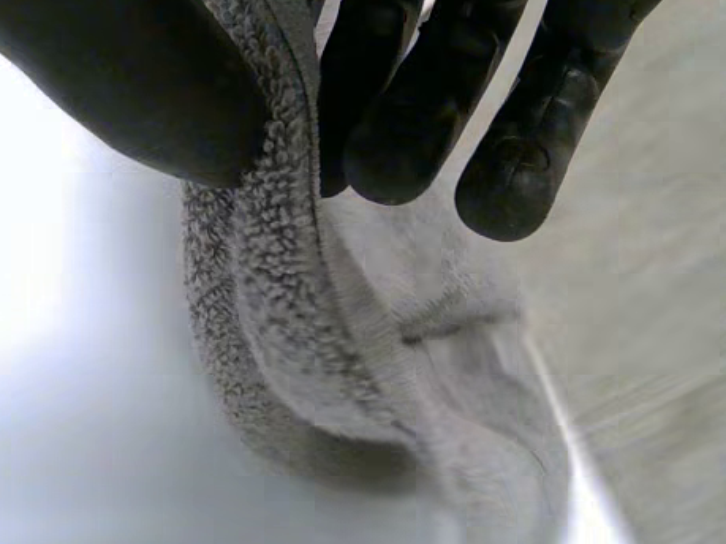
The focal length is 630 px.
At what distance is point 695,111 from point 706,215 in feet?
0.343

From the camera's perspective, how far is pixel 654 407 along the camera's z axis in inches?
23.43

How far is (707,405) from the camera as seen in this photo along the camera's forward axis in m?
0.567

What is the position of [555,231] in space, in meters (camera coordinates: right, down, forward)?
(0.206, -0.044, 0.688)

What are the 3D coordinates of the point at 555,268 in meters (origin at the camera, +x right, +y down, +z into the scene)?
(0.203, -0.005, 0.680)

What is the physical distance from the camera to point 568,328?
2.164 ft

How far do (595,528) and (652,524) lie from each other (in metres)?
0.063

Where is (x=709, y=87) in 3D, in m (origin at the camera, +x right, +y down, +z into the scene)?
(0.328, -0.176, 0.610)

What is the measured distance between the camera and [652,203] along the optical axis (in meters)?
0.627

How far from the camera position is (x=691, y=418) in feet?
1.882

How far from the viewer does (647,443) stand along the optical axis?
59.3cm

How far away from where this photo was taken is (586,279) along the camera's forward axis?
2.157 ft

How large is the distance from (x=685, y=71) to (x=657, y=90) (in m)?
0.029

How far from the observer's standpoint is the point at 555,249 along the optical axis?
684 millimetres

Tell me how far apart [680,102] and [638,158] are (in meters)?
0.065

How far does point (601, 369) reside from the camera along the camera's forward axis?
24.86 inches
